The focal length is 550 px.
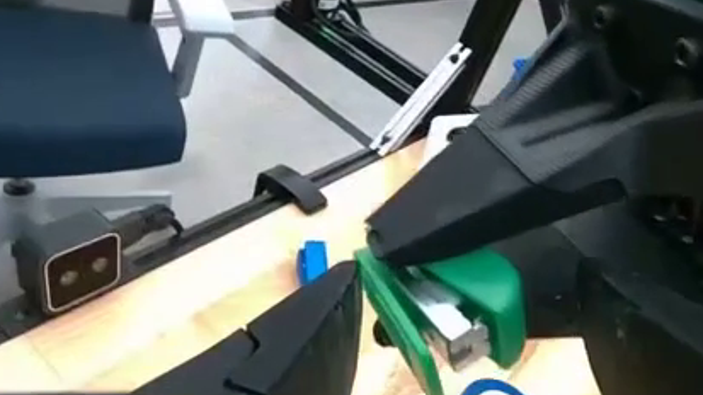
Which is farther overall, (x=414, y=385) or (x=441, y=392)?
(x=414, y=385)

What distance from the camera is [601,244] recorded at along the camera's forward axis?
13.0cm

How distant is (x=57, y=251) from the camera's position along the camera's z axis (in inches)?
12.49

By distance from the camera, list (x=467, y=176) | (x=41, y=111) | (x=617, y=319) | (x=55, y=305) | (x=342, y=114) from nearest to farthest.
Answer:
1. (x=617, y=319)
2. (x=467, y=176)
3. (x=55, y=305)
4. (x=41, y=111)
5. (x=342, y=114)

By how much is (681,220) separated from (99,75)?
1.083m

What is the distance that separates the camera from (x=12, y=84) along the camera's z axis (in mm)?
959

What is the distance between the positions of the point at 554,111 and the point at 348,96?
228.8 cm

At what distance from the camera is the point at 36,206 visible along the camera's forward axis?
1281 mm

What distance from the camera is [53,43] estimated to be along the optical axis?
108.6 cm

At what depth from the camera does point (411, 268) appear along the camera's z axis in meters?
0.109

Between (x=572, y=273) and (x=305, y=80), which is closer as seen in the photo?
(x=572, y=273)

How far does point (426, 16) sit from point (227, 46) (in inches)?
60.12

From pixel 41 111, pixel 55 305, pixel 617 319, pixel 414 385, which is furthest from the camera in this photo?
pixel 41 111

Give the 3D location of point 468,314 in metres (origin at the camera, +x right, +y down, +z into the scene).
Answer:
(0.022, 0.022, 0.102)

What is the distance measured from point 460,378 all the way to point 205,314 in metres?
0.181

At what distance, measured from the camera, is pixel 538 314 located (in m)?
0.120

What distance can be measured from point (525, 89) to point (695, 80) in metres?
0.035

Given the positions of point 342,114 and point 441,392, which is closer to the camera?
point 441,392

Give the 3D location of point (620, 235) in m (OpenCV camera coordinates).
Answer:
(0.067, 0.010, 0.132)

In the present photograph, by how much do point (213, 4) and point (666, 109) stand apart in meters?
1.062

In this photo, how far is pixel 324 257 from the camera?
412 millimetres

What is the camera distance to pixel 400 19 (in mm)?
3243

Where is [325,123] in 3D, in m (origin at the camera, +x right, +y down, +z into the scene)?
(-0.092, -0.285, 2.142)
